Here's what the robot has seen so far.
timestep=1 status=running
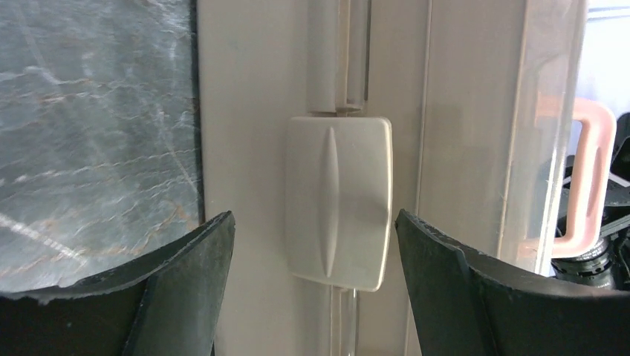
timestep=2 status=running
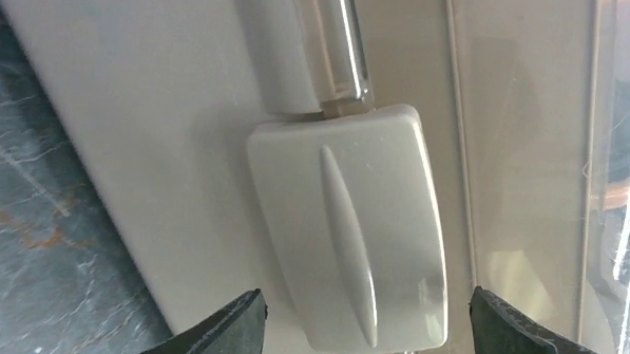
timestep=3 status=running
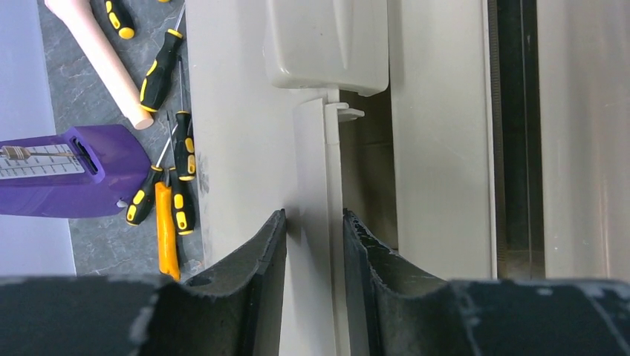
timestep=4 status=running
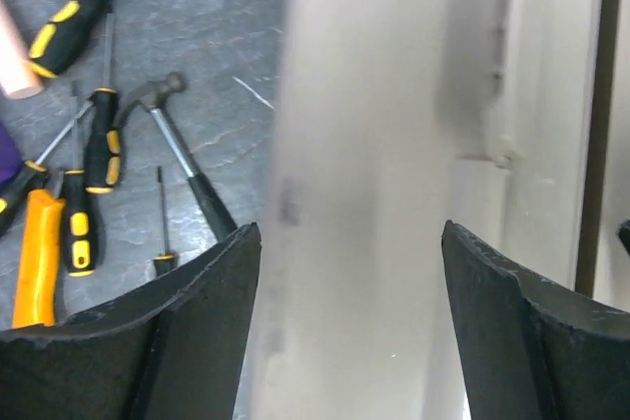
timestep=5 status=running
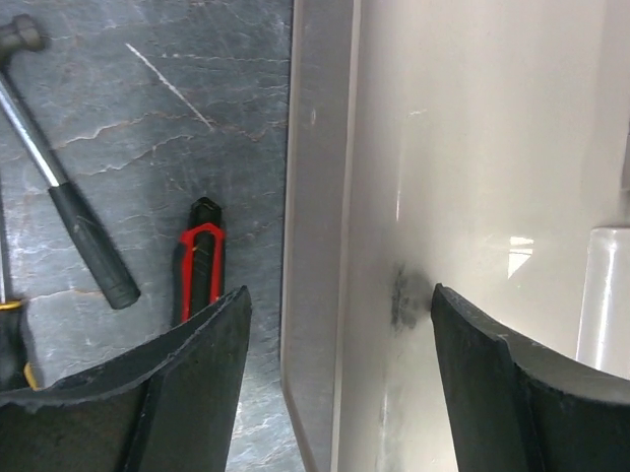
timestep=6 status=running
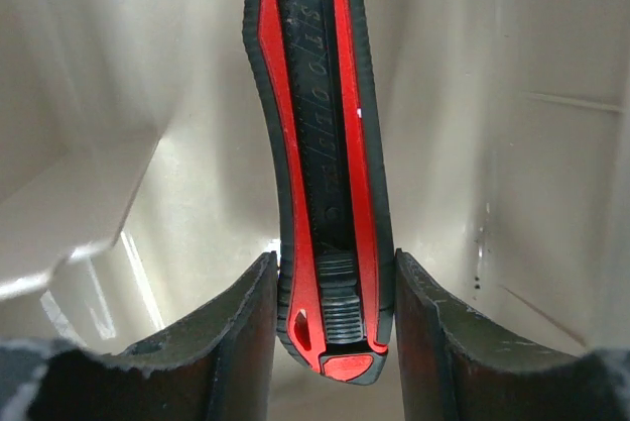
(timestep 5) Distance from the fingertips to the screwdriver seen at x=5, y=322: 8 inches.
